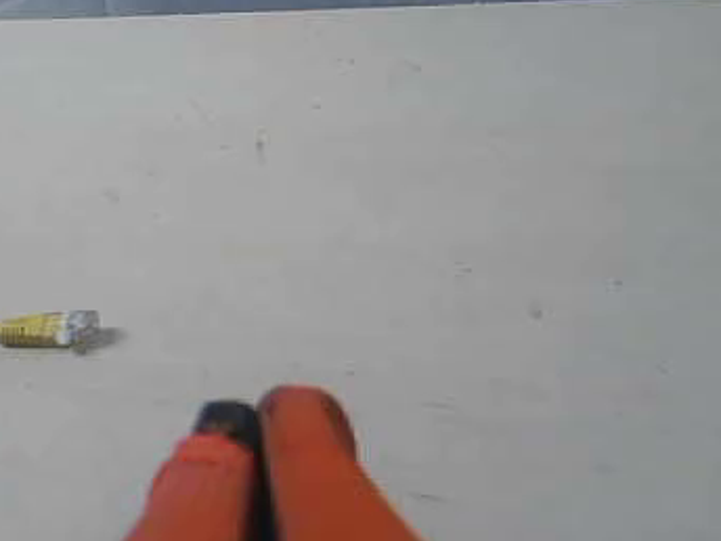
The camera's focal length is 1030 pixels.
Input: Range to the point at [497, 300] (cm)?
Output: 42.8
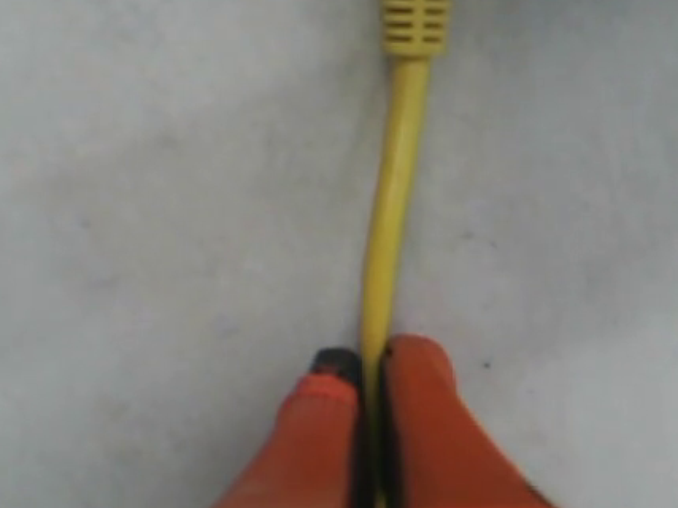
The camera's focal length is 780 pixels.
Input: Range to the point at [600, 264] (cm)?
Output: 14.2
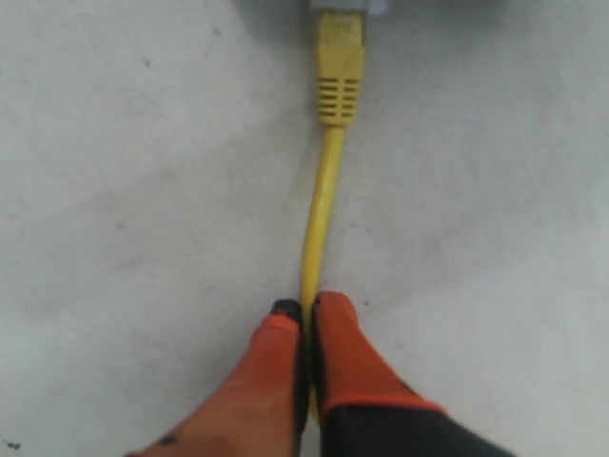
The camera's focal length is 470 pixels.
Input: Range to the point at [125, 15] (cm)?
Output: 11.4
